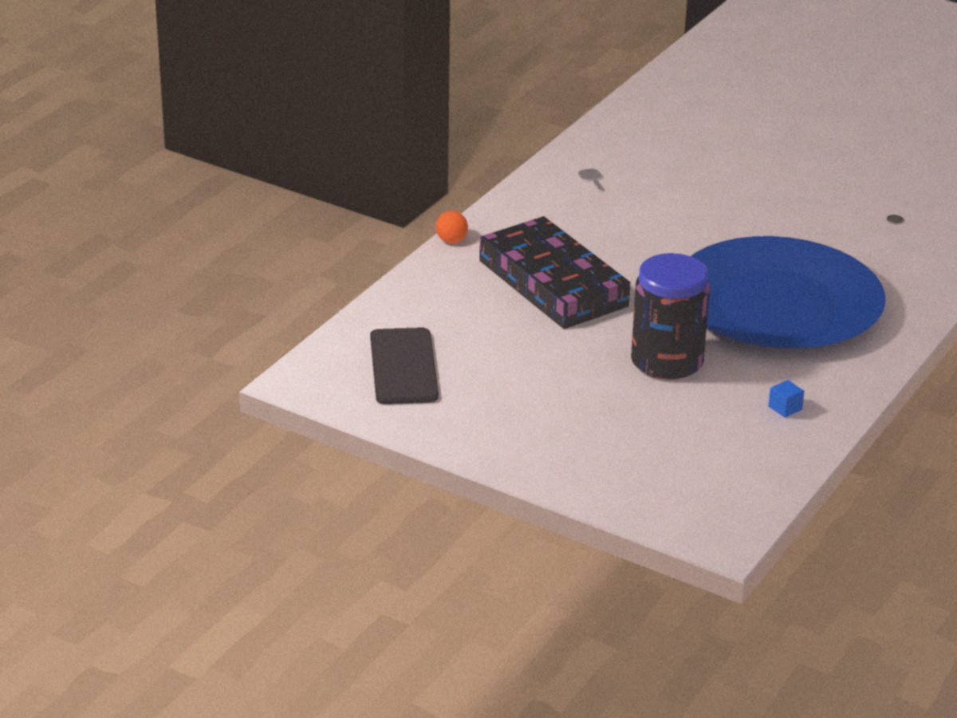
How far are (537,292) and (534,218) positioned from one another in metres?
0.15

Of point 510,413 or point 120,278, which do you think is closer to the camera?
point 510,413

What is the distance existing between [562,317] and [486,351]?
0.333 feet

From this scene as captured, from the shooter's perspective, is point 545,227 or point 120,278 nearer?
point 545,227

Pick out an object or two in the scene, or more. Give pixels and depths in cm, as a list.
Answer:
- plate (789, 292): 279.7 cm
- ball (451, 226): 285.9 cm

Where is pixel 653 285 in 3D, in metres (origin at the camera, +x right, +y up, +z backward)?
(0.192, 0.081, -2.585)

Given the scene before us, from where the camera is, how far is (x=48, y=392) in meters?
3.68

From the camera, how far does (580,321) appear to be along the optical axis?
107.78 inches

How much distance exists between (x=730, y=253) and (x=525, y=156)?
1.52 metres

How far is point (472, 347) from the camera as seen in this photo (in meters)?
2.69

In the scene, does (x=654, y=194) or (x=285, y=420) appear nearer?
(x=285, y=420)

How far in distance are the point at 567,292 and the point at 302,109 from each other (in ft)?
4.84

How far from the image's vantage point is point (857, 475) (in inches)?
139.08

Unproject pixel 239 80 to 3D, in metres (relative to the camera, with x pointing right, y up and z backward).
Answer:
(-0.420, 0.489, -4.148)

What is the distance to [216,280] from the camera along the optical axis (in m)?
3.96

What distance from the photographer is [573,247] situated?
281.3 centimetres

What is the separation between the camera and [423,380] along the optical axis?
2623 mm

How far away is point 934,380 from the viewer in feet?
12.29
